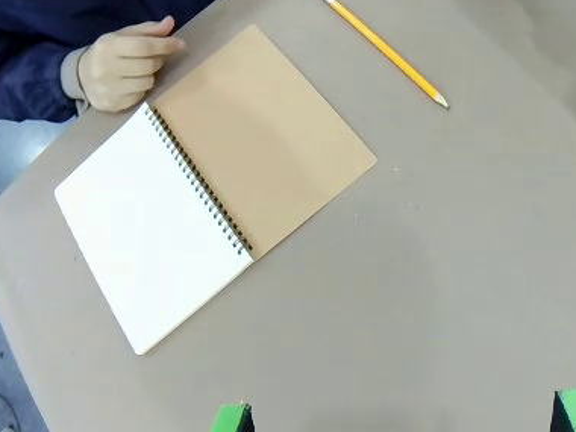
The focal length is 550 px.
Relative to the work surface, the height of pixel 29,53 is 6.0 centimeters.
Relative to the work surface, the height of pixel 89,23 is 4.4 centimeters.
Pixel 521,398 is 0.0 centimeters above the work surface.
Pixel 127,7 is 3.0 centimeters above the work surface.
